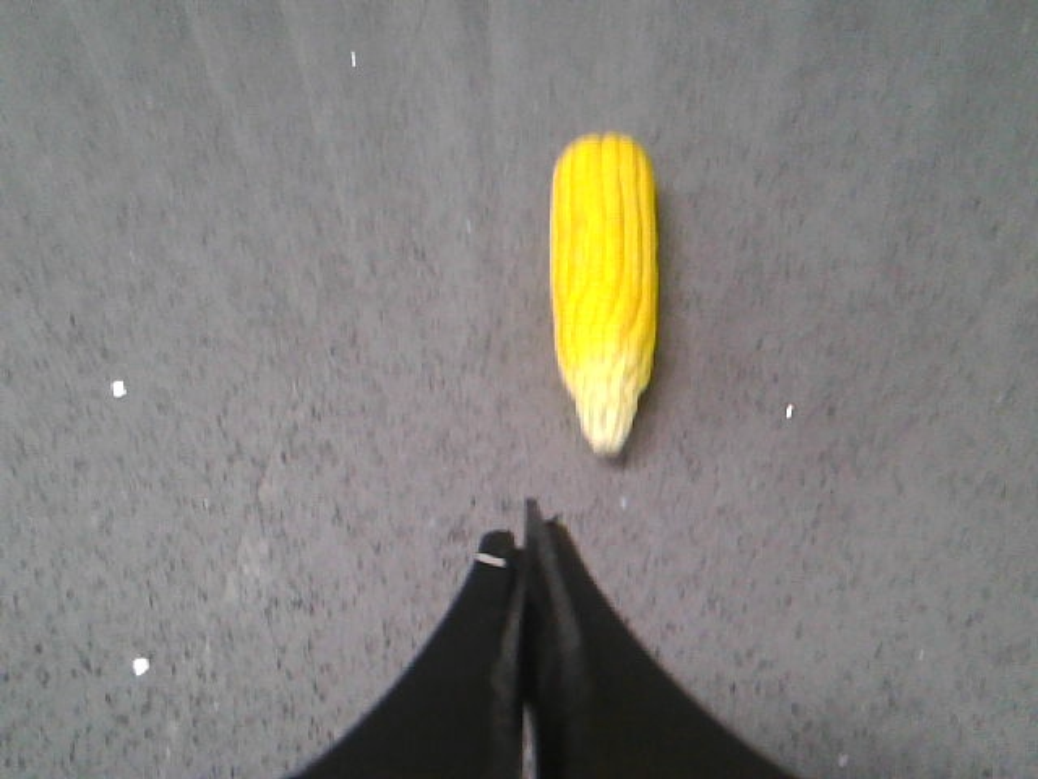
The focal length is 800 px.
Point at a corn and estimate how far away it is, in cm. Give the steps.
Position in the image: (604, 195)
Opposite edges: (552, 294), (656, 294)
Apparent size = 656 - 552 = 104 px
Actual size ≈ 4.5 cm
Depth = focal length × actual size / apparent size = 800 × 4.5 / 104 = 34.6 cm
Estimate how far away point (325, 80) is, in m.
0.523
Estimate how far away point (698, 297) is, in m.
0.391
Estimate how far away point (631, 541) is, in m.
0.311
